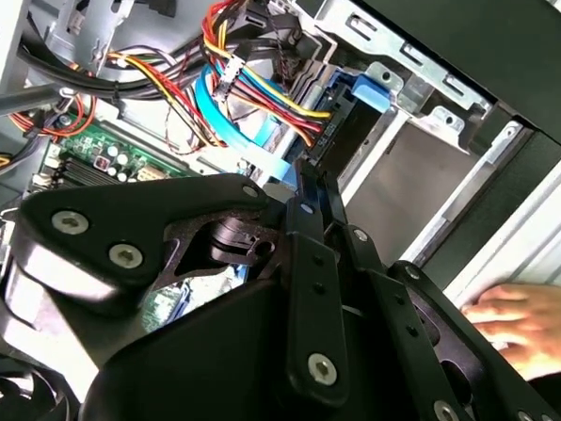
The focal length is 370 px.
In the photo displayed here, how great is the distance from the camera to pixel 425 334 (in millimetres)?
86

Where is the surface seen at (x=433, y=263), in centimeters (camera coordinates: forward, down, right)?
(17.9, 2.5, 7.4)

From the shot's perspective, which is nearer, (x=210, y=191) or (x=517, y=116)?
(x=210, y=191)

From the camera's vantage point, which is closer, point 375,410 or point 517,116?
point 375,410

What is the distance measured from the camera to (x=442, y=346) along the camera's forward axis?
103 millimetres

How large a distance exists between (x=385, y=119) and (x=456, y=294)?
29.8 centimetres

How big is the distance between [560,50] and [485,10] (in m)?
0.035

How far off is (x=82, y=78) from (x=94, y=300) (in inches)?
8.54

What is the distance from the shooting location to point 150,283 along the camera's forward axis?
0.070 meters

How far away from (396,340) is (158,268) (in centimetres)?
5.2

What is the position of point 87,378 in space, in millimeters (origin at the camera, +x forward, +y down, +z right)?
(65, 29, -34)

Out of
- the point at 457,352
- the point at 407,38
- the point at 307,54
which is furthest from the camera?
the point at 307,54

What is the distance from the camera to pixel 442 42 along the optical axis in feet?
0.462

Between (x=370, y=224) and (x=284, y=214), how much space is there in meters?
0.179

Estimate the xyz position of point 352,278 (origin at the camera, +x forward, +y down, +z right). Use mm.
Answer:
(108, 20, 21)

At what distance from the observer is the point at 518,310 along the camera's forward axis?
1.241 feet

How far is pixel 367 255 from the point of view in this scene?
0.118 meters

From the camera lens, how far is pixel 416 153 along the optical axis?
265 mm

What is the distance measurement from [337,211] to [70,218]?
90mm

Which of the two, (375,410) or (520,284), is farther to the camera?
(520,284)

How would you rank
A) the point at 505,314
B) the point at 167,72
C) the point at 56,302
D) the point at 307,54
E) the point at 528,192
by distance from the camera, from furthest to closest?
the point at 505,314 → the point at 307,54 → the point at 167,72 → the point at 528,192 → the point at 56,302

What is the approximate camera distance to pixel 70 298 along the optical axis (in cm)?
6.8

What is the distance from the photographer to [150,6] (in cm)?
27.7
